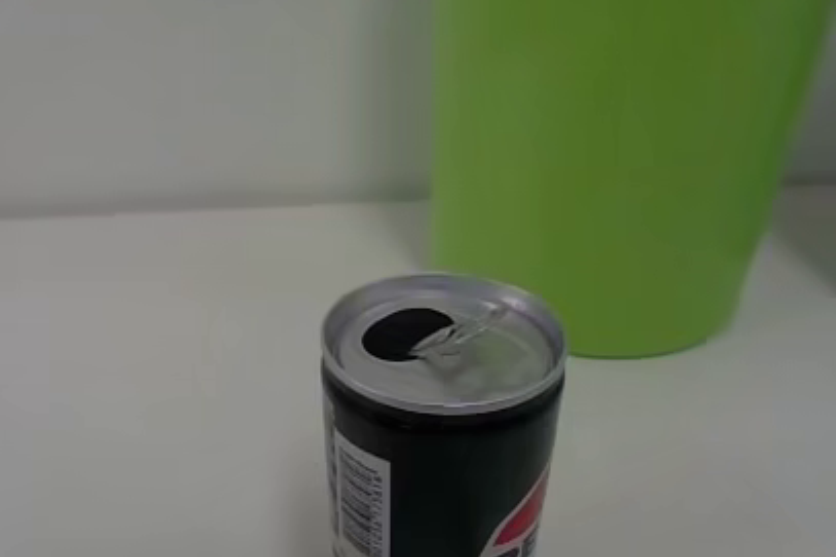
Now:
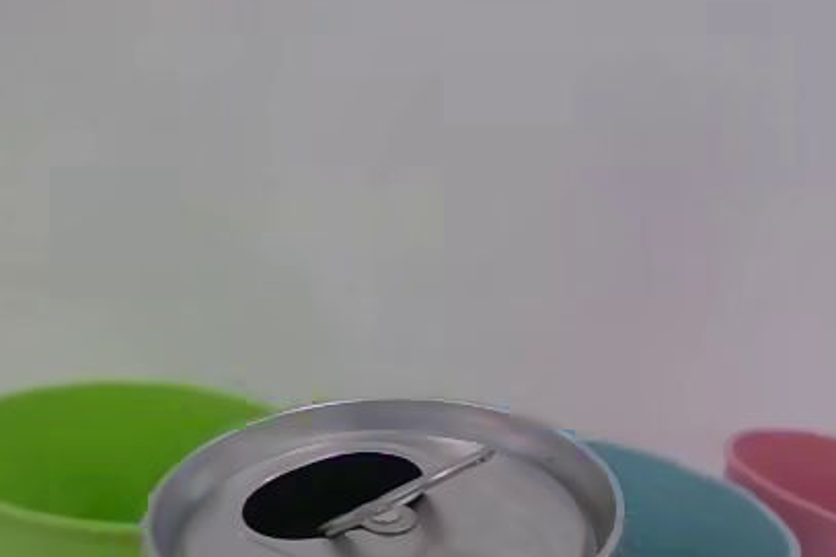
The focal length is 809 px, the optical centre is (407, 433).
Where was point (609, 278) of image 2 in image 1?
out of view
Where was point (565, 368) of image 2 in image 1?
out of view
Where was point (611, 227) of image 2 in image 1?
out of view
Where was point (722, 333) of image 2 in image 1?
out of view
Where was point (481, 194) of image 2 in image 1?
out of view
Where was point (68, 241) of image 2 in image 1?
out of view
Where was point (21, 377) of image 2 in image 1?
out of view
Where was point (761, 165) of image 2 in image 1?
out of view
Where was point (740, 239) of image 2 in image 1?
out of view
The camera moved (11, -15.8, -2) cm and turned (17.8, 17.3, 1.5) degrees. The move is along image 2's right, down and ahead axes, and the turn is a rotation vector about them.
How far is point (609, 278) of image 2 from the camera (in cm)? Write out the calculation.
Match in image 1: out of view, so can't triangulate
Depth ≈ 53.4 cm
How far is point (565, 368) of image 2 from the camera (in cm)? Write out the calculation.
Match in image 1: out of view, so can't triangulate
Depth ≈ 54.9 cm
